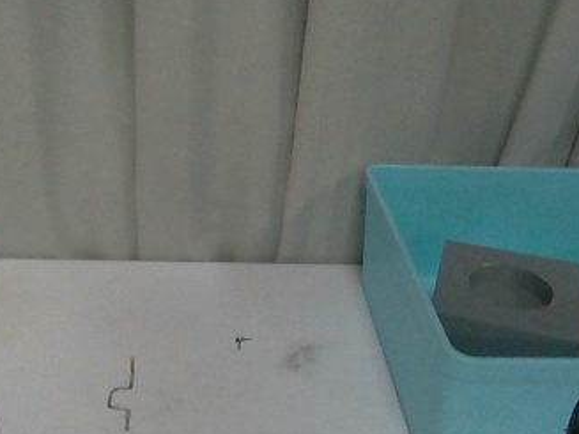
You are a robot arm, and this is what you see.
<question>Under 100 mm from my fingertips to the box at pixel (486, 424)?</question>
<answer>no</answer>
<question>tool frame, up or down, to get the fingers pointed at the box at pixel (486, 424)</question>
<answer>down</answer>
